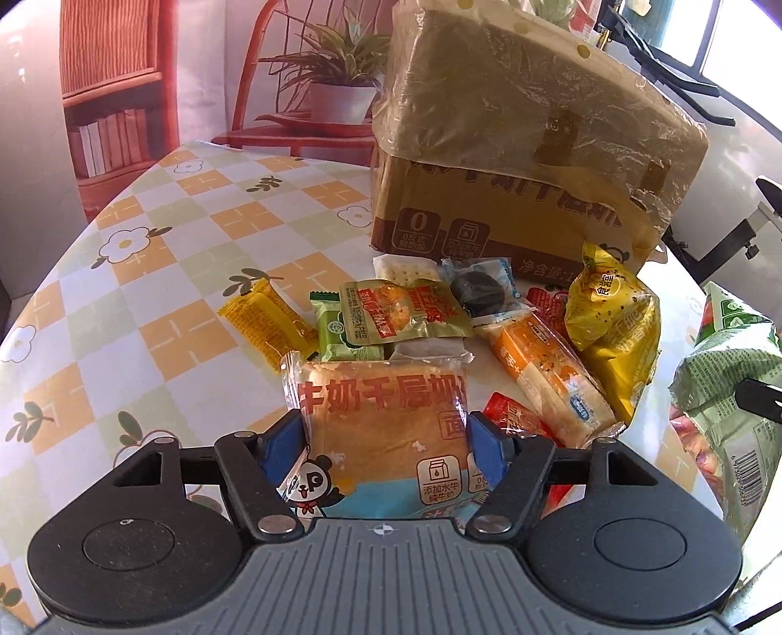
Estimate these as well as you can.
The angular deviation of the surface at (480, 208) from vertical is 1°.
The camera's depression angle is 45°.
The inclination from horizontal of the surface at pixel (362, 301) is 10°.
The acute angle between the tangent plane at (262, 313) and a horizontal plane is 15°.
